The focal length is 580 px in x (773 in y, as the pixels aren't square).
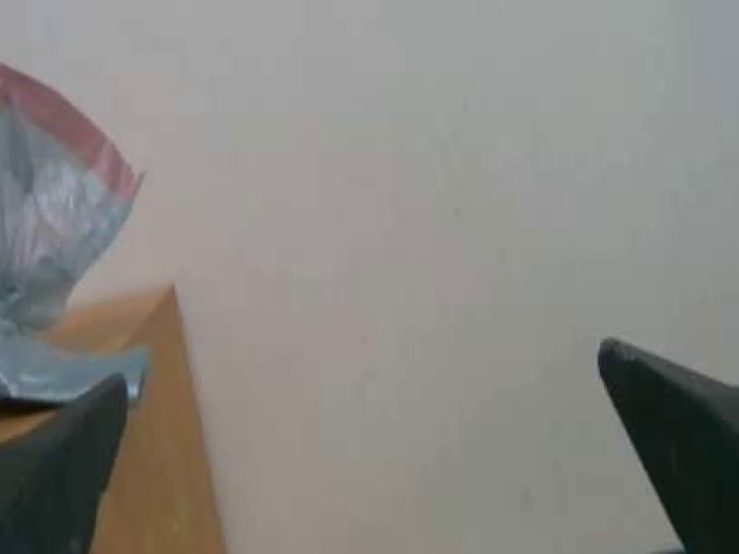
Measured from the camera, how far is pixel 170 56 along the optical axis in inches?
25.95

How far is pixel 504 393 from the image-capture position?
29.99 inches

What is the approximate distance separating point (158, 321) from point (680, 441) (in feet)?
1.934

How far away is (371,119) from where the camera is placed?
691 millimetres

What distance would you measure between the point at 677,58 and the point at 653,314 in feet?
0.752

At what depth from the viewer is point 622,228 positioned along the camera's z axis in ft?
2.423

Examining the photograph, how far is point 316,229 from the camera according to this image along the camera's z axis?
2.316 feet

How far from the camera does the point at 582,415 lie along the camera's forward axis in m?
0.776

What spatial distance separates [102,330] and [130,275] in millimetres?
120

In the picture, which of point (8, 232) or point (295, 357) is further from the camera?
point (295, 357)

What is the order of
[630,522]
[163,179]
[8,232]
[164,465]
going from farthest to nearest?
[630,522], [163,179], [164,465], [8,232]

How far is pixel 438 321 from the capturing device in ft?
2.421

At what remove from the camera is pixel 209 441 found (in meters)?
0.735

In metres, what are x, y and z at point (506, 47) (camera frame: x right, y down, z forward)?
(0.154, -0.195, 0.691)

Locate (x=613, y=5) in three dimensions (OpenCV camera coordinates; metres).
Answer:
(0.272, -0.228, 0.694)

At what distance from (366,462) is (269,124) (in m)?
0.343

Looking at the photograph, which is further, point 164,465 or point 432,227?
point 432,227

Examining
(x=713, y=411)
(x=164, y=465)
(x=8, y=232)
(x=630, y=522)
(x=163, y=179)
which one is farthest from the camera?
(x=630, y=522)

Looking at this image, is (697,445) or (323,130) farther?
(323,130)

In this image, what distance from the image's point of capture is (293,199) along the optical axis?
69.8 cm

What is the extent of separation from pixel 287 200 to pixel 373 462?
277mm

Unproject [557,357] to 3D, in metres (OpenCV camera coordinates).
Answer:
(0.235, 0.078, 0.759)

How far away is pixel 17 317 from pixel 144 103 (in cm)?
30.1
